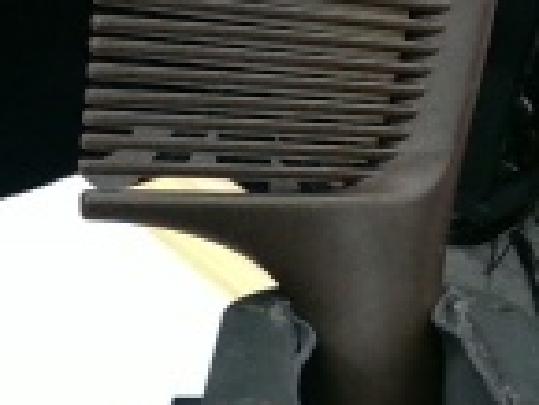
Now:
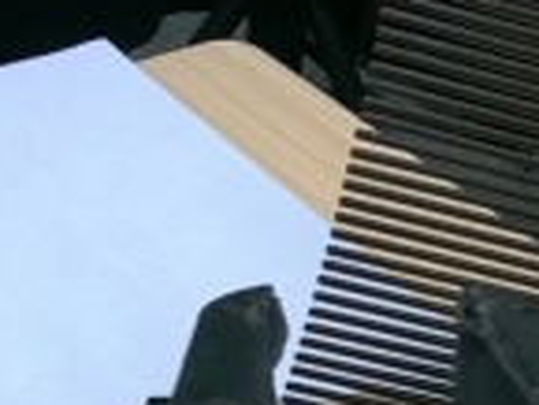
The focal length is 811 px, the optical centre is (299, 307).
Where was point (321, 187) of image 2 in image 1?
hidden
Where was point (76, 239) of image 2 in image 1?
[51, 375]
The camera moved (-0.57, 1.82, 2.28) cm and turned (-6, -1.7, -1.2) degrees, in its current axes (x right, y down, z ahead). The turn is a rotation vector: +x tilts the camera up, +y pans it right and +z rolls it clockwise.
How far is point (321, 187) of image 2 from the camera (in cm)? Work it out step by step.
Same point in image 1: hidden, so can't triangulate
Estimated depth ≈ 38.4 cm
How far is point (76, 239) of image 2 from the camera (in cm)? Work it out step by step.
Same point in image 1: (51, 375)
Lens distortion: small
Corrected for the turn = (51, 375) rotated by (6, 1.7, 1.2) degrees = (77, 285)
Shift in y = 285 − 239 = 46 px
Pixels from centre = 285 − 307 = -22 px
Depth = (focal length × move down − pixels from centre × move ahead) ÷ shift = (811 × 1.82 − (-22) × 2.28) ÷ 46 = (1476.02 − (-50.16)) ÷ 46 = 1526.18 ÷ 46 = 33.2 cm
